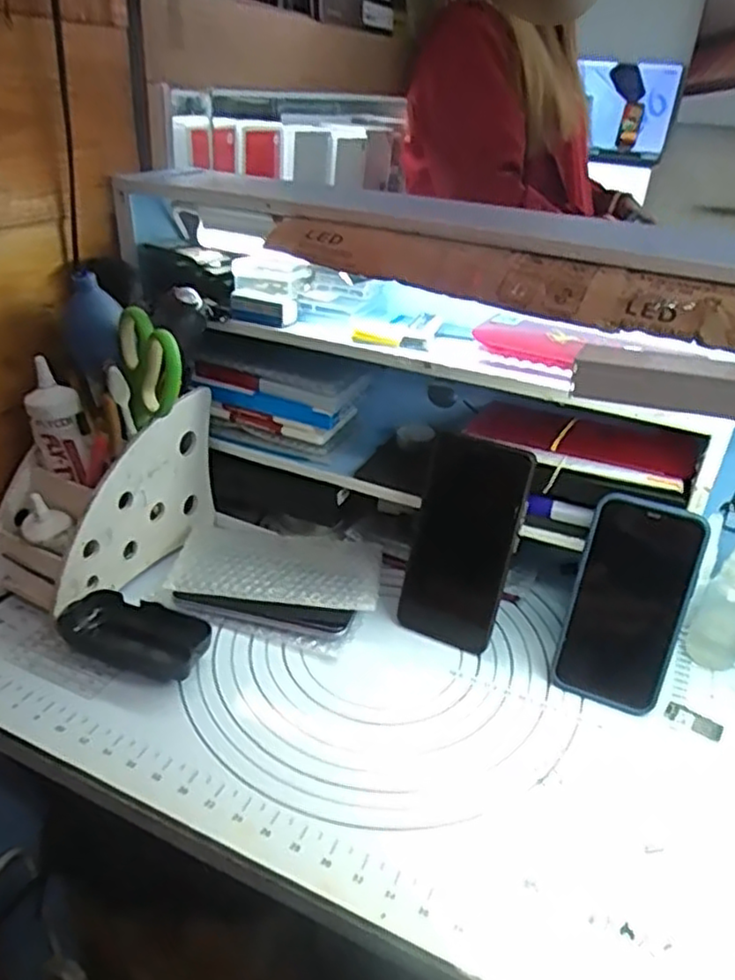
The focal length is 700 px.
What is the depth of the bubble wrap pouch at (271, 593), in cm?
59.3
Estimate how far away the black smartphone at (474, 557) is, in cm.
53.9
